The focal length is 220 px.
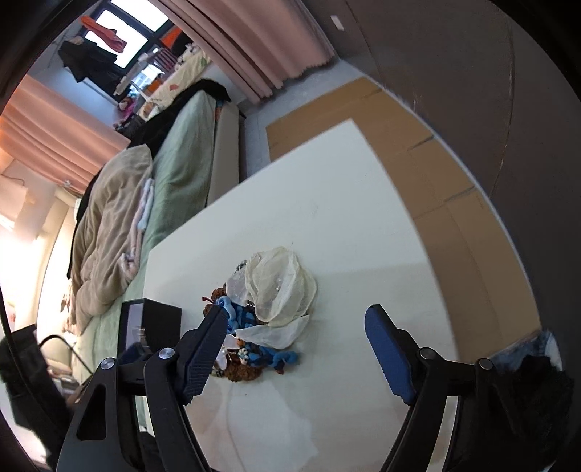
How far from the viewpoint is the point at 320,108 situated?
3.328 ft

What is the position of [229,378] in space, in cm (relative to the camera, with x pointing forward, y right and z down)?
(17.5, -5.9, 11.7)

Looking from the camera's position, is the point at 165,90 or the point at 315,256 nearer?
the point at 315,256

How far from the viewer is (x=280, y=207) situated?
236 millimetres

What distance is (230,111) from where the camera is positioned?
1172mm

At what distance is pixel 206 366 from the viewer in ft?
0.250

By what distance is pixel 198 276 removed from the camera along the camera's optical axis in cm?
27.4

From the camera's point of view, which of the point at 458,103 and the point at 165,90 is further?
the point at 165,90

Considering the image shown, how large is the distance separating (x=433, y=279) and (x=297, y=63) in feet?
5.390

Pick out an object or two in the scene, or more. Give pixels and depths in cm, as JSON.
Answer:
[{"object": "black box", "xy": [153, 323], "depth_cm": 22.6}]

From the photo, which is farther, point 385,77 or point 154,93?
point 154,93

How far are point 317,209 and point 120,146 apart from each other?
6.684ft

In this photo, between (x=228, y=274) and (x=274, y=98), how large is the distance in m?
1.557

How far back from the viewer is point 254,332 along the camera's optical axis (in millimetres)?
164

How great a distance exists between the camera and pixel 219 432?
0.560 feet

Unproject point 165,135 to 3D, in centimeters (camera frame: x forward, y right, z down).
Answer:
(82.8, -60.6, -54.0)

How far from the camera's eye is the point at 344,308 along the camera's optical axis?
0.161 meters

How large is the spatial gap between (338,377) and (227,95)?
148.6 cm
